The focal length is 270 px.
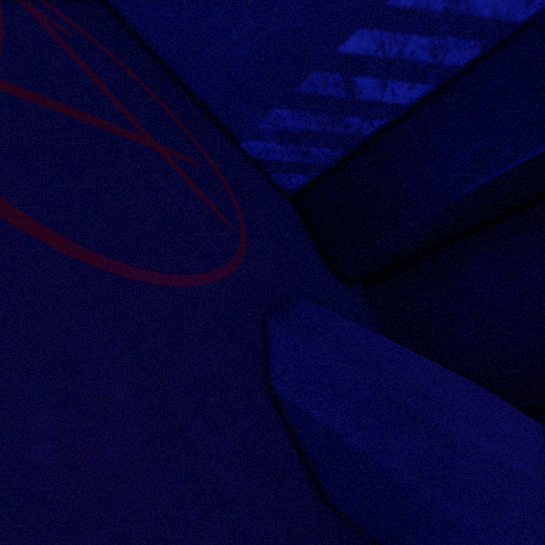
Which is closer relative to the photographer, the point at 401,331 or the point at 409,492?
the point at 409,492

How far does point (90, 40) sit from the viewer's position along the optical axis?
165 centimetres

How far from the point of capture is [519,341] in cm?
271

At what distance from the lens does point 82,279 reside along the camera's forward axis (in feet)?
3.22

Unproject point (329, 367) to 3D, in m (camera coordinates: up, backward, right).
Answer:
(-0.53, -1.51, 0.31)

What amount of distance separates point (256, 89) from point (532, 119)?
2240 millimetres

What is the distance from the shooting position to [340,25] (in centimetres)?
205

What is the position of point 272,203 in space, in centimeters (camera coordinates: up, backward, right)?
(68, -269, 0)

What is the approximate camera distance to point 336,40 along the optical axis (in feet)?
6.94

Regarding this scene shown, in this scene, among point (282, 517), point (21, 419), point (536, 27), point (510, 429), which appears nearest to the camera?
point (21, 419)

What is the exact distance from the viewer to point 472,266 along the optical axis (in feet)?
9.23

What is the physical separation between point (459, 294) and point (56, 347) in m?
3.36

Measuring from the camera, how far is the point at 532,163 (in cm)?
222

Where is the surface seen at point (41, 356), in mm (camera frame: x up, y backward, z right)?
(-245, -796, -676)

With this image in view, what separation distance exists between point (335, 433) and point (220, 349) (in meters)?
0.69

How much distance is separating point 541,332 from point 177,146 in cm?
362

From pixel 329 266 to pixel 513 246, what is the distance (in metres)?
1.76

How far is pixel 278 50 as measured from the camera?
2.17m

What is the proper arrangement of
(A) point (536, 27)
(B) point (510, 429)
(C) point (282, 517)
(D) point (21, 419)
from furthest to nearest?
(A) point (536, 27), (B) point (510, 429), (C) point (282, 517), (D) point (21, 419)

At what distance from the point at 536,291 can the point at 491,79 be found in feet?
6.37

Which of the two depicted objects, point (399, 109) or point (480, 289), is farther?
point (480, 289)

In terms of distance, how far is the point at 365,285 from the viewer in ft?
11.0

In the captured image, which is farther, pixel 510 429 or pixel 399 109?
pixel 399 109
